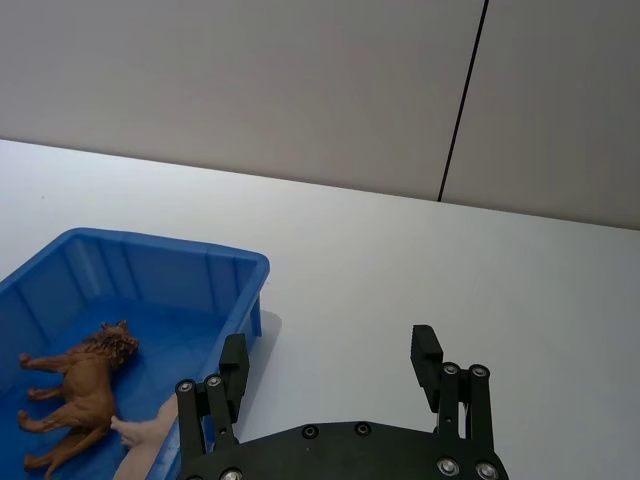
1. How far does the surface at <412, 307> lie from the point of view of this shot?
14.6 inches from the camera.
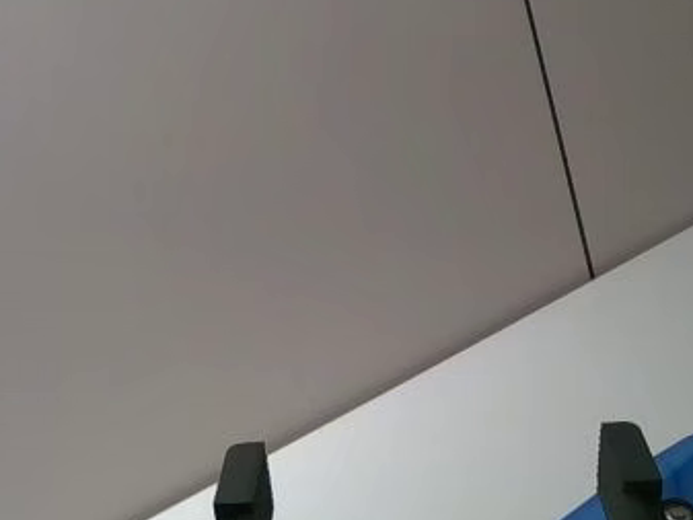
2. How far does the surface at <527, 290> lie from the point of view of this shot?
24.3 inches from the camera.
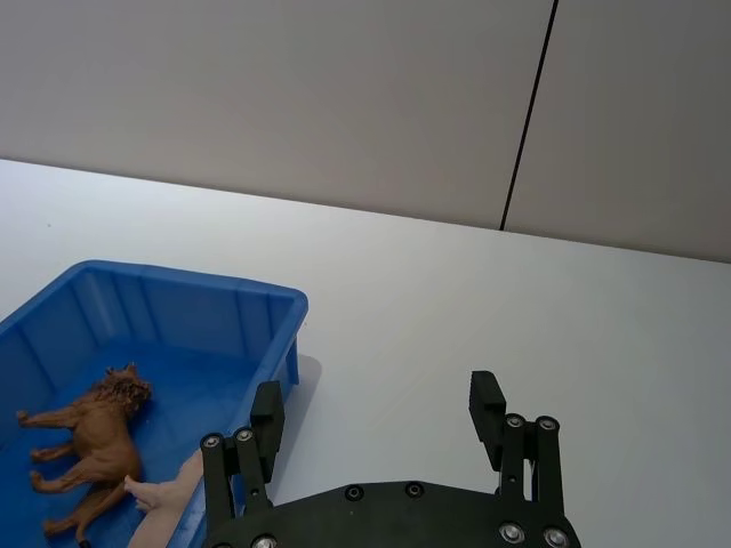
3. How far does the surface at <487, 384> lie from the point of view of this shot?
6.5 inches from the camera.
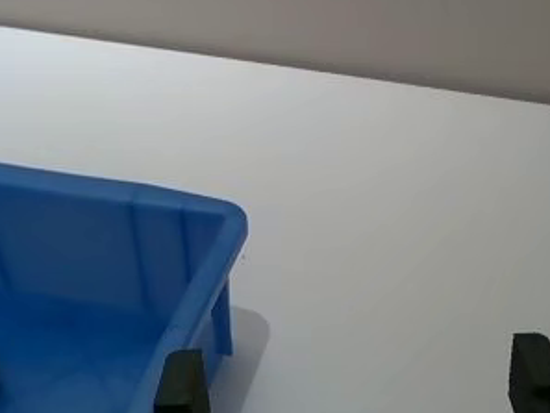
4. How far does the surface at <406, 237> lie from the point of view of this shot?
15.9 inches from the camera.
